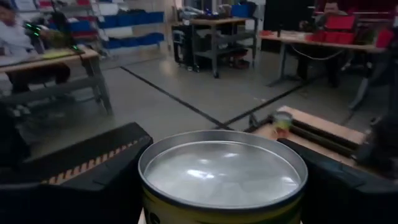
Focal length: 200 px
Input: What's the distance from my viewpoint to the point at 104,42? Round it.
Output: 5.4 m
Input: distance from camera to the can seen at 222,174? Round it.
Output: 0.1 m
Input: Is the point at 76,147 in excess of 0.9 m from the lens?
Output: Yes
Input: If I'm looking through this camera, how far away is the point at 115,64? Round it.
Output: 5.3 m
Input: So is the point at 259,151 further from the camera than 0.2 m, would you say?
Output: No
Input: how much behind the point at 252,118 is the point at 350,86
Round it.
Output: 2.6 m
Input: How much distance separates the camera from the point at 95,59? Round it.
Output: 2.7 m
